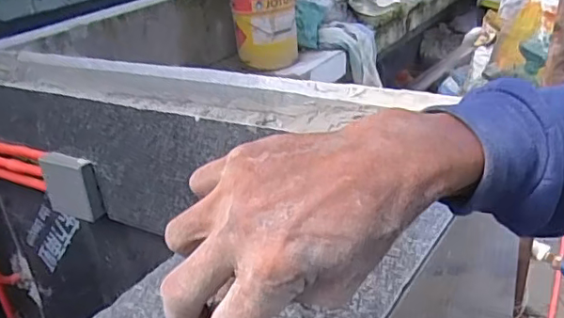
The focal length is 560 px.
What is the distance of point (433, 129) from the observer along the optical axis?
0.29 m

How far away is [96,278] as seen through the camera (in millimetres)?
1242

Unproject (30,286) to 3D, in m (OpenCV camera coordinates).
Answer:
(-0.676, 0.342, 1.510)

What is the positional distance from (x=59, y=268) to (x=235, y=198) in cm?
124.6

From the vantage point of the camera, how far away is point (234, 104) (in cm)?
102.9

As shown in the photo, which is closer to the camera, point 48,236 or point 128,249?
point 128,249

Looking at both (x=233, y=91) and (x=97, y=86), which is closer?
(x=233, y=91)

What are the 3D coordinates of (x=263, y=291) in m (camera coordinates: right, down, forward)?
(-0.008, 0.059, 0.250)

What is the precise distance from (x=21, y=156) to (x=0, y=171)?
0.339 ft

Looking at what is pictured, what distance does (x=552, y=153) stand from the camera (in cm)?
31.4

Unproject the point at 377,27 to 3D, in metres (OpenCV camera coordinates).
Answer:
(0.471, -0.648, 2.775)

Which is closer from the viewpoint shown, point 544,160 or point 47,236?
point 544,160

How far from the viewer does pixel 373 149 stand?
277 mm

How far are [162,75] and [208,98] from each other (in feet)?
0.40

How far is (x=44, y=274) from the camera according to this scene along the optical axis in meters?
1.44

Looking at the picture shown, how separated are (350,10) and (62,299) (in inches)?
79.87

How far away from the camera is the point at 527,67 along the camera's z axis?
2.62 meters

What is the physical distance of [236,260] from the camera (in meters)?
0.26

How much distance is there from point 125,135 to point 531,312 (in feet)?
3.46

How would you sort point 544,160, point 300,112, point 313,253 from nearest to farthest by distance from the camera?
point 313,253, point 544,160, point 300,112

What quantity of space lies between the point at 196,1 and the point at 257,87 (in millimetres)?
1507

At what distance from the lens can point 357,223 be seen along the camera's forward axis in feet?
0.86

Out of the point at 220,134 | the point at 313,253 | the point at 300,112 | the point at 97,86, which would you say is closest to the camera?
the point at 313,253
